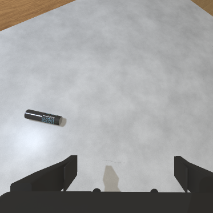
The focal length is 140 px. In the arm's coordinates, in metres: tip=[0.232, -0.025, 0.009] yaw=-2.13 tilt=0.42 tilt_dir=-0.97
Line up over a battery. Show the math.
Battery: at (43, 117)
Where the gripper would land: (117, 163)
Error right in the picture ≈ -0.113 m
Error up in the picture ≈ 0.062 m
Picture right, in the arm's axes = (cos(yaw), sin(yaw)) = (cos(-2.13), sin(-2.13)) = (-0.531, -0.848)
Picture up, in the arm's axes = (-sin(yaw), cos(yaw)) = (0.848, -0.531)
Move = error right × picture right + error up × picture up = -0.113 × (-0.531, -0.848) + 0.062 × (0.848, -0.531) = (0.113, 0.063) m
New position = tip + move = (0.232, -0.025) + (0.113, 0.063) = (0.345, 0.038) m
Length of the move = √(0.113² + 0.063²) = 0.129 m
Lined up before the move (within 0.02 m)? 0.129 ≥ 0.02, so no
